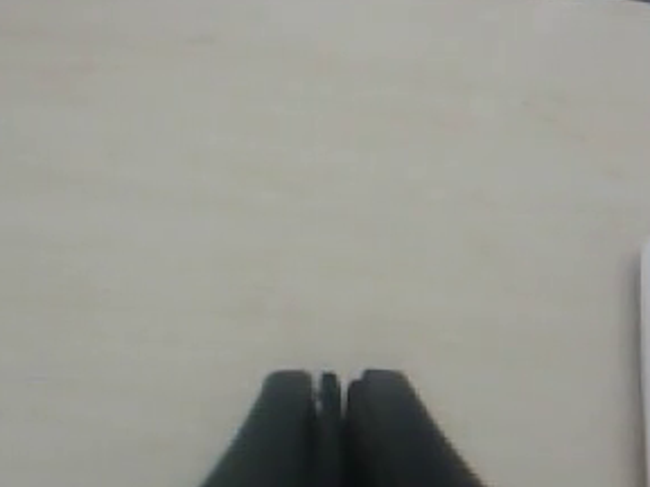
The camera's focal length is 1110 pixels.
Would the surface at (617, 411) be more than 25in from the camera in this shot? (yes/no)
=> no
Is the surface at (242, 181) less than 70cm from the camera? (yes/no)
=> yes
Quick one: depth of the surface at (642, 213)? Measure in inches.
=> 19.1in
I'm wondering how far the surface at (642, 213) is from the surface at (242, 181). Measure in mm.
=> 176mm
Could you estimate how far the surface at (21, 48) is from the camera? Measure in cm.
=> 53.0cm
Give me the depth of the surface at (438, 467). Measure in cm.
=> 9.6cm
